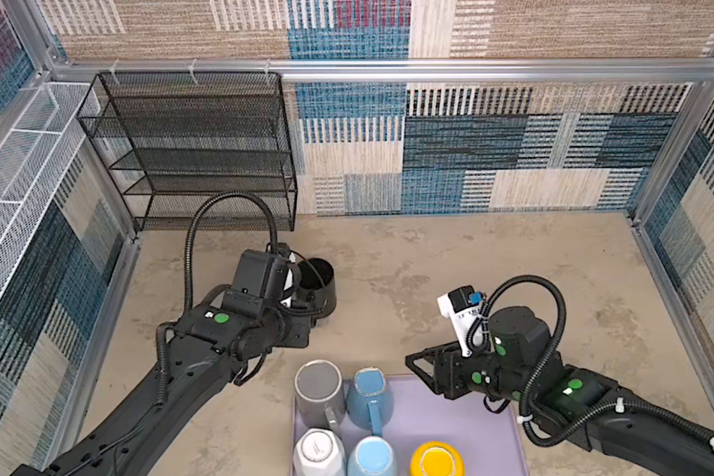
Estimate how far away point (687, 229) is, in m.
1.101
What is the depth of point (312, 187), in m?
1.205
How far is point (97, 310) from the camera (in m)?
1.137
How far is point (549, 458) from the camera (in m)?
0.883
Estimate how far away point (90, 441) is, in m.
0.456
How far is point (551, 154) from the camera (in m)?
1.161
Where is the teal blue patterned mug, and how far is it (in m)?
(369, 402), 0.848 m
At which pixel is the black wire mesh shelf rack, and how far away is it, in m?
(186, 150), 1.122 m
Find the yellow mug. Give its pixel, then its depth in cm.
(438, 469), 77.1 cm
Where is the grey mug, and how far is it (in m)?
(318, 385), 0.846 m
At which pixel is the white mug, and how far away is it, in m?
(319, 462), 0.769 m
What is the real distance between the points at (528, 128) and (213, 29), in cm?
64.1
